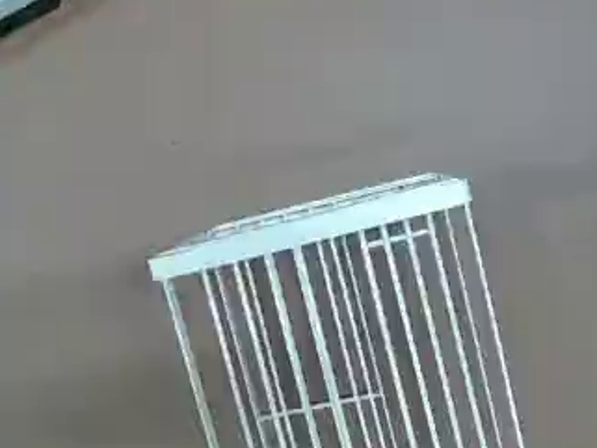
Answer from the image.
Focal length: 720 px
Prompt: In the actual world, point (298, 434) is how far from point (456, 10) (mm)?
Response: The real-world distance between point (298, 434) and point (456, 10) is approximately 352 millimetres.

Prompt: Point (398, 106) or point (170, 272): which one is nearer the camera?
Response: Of point (170, 272) and point (398, 106), the one nearer the lens is point (170, 272).

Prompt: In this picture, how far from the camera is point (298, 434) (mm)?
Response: Point (298, 434) sits 577 millimetres from the camera.

